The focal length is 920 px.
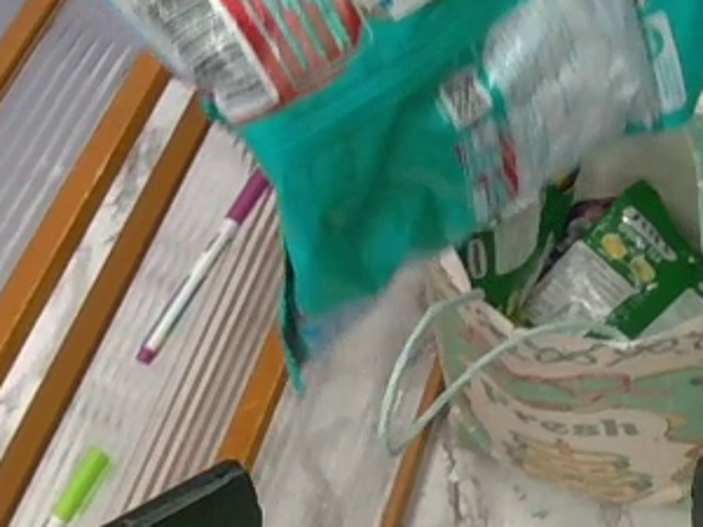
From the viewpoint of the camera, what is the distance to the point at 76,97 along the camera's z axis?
481 mm

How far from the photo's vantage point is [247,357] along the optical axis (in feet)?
1.746

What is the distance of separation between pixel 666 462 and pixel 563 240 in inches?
6.71

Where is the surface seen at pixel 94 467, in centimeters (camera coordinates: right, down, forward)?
(-13.4, 10.9, 50.7)

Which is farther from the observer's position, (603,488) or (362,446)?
(362,446)

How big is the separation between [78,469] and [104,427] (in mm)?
28

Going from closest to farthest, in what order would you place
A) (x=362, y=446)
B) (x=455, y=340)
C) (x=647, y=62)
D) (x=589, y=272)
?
(x=647, y=62), (x=455, y=340), (x=589, y=272), (x=362, y=446)

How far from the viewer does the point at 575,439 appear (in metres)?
0.447

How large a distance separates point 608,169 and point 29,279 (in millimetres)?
349

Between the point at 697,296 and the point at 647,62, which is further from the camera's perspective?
the point at 697,296

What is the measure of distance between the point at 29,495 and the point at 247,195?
0.684 feet

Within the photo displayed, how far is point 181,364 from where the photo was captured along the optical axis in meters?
0.538

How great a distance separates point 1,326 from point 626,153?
0.365 m

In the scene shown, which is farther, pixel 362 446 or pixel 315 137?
pixel 362 446

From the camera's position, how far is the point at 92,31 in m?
0.510

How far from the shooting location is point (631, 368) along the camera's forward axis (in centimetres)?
36.9

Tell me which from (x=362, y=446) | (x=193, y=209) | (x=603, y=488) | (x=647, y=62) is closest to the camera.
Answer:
(x=647, y=62)

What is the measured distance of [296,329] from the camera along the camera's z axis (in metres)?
0.241

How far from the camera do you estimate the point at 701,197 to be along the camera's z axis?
37.9 cm

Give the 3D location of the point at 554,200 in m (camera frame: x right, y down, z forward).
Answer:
(0.122, -0.038, 0.547)

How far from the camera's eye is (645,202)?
56.5cm

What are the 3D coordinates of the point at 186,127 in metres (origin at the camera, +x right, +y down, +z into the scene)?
(-0.103, -0.086, 0.634)

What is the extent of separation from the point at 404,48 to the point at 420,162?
29mm
